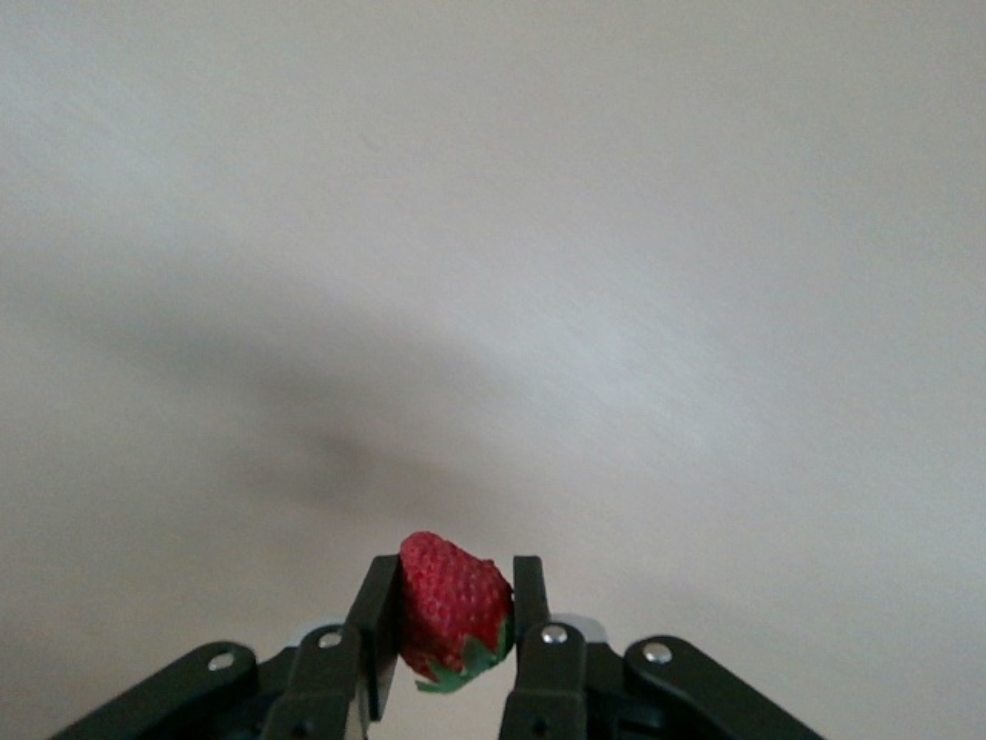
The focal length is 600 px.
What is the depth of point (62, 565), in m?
0.271
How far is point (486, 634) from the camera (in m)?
0.136
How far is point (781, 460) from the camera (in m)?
0.283
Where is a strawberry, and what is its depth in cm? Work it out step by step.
Position in the image: (456, 600)
Opposite edges: (456, 546), (456, 688)
Span in the image = 688 - 546 = 142 px
Actual span ≈ 3.2 cm
Depth = focal length × actual span / span in the image = 600 × 3.2 / 142 = 13.5 cm
